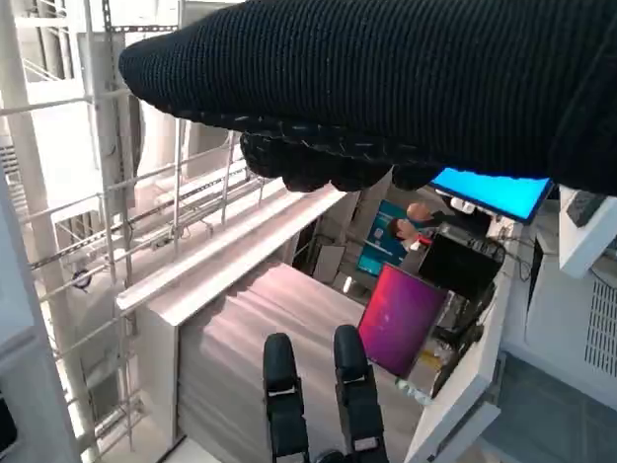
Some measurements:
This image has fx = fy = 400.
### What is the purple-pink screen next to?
It is next to a black screen.

### Could you estimate how far the spot at pixel (244, 77) is from the camera?
73 millimeters.

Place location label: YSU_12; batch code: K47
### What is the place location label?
YSU_12

### Could you check if the spot at pixel (155, 67) is closer to the camera than 40 millimeters? Yes or no?
No.

### What's the distance from my viewpoint to the glove at pixel (387, 83)?
63 millimeters.

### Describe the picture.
A tilted view of an indoor workspace shows a dark ribbed glove or sleeve across the top, two black gripper fingers at the bottom, and screens, a wire grid and a pale draped surface behind them.

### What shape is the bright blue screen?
Rectangular

